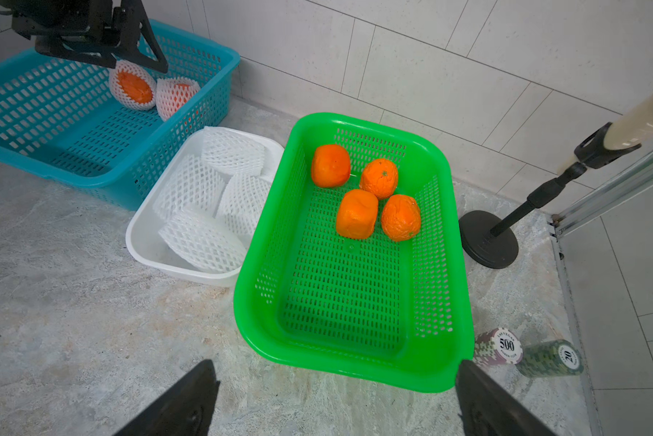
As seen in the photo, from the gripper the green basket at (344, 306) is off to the right.
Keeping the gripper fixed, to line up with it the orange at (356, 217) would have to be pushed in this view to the left.
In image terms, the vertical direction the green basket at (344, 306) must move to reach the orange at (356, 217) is up.
